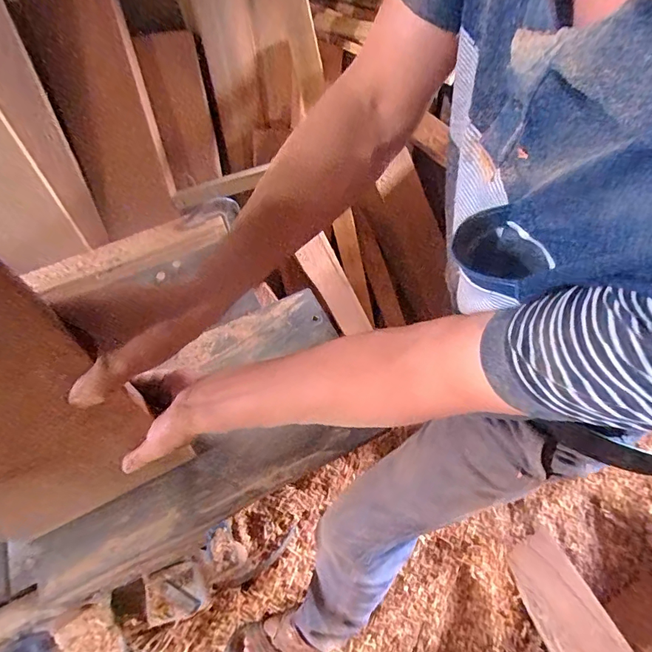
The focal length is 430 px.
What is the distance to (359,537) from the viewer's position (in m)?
0.593

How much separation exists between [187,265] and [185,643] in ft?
2.588

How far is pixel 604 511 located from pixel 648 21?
1.257 m

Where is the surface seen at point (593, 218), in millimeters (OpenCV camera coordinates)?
(130, -52, 208)

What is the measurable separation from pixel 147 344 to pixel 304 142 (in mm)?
217

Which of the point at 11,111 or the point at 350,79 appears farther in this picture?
the point at 11,111

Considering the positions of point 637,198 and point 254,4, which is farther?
point 254,4

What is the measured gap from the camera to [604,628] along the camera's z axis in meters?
0.812

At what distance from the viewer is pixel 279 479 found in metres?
0.546

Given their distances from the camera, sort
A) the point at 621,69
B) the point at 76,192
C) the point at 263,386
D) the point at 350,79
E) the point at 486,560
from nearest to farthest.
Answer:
the point at 621,69, the point at 350,79, the point at 263,386, the point at 76,192, the point at 486,560

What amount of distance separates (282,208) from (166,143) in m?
0.629

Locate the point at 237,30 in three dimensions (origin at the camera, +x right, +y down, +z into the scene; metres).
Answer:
(-0.174, -0.582, 0.845)

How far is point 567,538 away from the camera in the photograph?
1.074m

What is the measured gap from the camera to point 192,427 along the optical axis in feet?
1.390

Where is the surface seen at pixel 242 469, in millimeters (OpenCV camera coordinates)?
(-108, 187, 556)

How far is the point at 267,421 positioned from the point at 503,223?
26.2 centimetres

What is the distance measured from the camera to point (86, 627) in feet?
2.040

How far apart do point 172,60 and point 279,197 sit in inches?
25.95

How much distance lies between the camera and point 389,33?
327 mm

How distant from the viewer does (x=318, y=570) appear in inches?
28.84

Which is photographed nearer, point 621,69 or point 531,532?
point 621,69

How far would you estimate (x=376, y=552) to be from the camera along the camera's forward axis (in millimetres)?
605

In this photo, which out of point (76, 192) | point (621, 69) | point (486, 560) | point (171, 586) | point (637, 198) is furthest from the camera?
point (486, 560)
